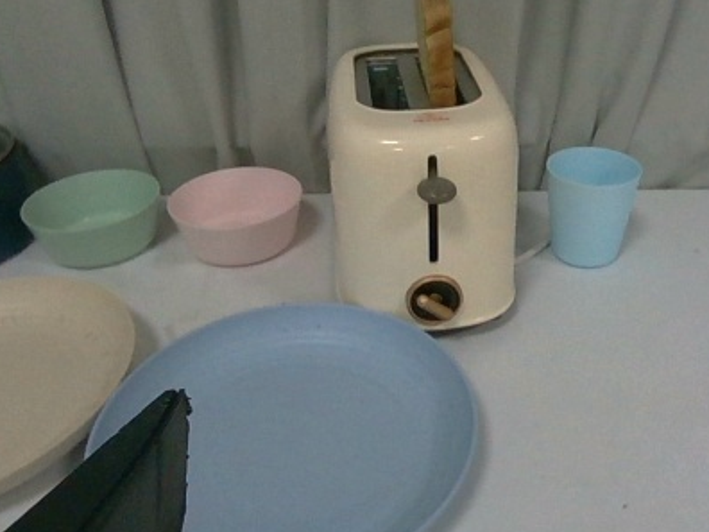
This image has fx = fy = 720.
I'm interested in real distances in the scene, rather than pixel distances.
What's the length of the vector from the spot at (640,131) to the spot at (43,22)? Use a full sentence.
As the crow flies, the spot at (640,131) to the spot at (43,22) is 55.3 centimetres.
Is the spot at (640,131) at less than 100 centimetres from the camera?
Yes
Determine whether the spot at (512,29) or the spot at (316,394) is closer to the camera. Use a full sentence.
When the spot at (512,29) and the spot at (316,394) are compared by distance to the camera, the closer is the spot at (316,394).
